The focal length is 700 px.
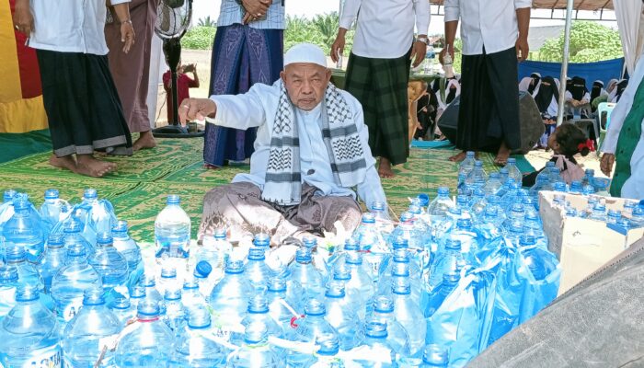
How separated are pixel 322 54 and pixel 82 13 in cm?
211

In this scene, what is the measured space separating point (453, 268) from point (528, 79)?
7819mm

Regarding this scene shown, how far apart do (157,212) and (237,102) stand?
3.79 feet

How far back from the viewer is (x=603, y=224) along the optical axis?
7.61ft

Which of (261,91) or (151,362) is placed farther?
(261,91)

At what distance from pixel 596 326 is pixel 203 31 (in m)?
28.6

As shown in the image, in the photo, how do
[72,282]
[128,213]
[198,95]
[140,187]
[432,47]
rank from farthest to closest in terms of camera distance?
[198,95], [432,47], [140,187], [128,213], [72,282]

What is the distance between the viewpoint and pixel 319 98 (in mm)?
3402

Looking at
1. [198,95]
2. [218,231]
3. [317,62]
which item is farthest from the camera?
[198,95]

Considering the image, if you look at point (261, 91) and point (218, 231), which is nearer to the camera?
point (218, 231)

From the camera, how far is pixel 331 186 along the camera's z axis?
352 cm

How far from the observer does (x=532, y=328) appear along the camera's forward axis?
1.28 m

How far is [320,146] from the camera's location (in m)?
3.50

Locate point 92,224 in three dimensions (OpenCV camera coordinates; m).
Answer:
(-0.90, 0.16, 2.76)

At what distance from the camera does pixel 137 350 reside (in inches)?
64.6

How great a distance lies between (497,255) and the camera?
2230mm

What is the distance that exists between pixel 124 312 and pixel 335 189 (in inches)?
73.8

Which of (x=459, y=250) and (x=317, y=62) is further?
(x=317, y=62)

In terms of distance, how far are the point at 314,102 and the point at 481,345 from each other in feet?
5.48

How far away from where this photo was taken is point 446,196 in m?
3.12

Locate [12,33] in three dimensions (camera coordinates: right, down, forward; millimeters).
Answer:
(-2892, -1405, 6566)

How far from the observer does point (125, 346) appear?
64.7 inches

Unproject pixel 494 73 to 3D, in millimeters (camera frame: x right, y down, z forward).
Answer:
(1411, -907, 5750)
